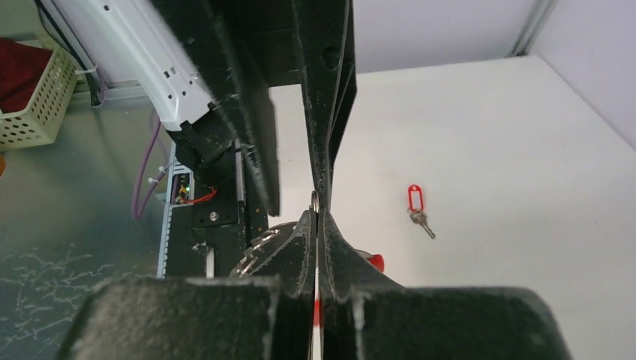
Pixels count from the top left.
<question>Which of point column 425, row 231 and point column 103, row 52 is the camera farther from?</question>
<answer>point column 103, row 52</answer>
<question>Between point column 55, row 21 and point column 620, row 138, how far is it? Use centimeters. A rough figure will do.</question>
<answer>109</answer>
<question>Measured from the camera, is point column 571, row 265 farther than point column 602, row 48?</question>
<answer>No</answer>
